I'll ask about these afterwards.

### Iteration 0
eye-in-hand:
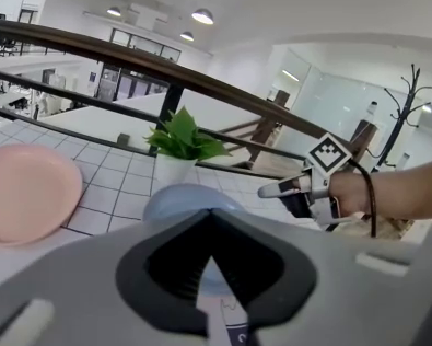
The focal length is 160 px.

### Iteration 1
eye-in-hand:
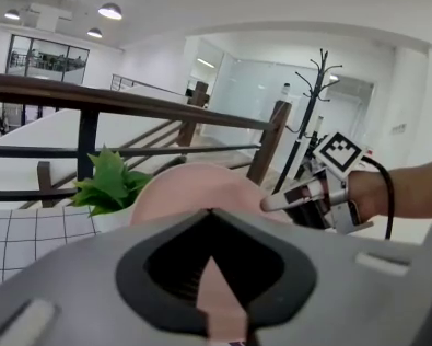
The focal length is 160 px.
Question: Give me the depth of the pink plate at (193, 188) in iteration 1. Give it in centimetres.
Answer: Around 26.1 centimetres

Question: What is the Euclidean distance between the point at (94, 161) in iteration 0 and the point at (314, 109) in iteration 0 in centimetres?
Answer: Around 439.9 centimetres

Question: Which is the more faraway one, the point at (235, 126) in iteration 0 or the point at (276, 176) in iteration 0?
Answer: The point at (235, 126) in iteration 0

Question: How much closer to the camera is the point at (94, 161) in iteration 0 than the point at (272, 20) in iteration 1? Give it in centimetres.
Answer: 92.1 centimetres

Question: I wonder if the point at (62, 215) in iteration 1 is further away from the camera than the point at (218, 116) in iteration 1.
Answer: No

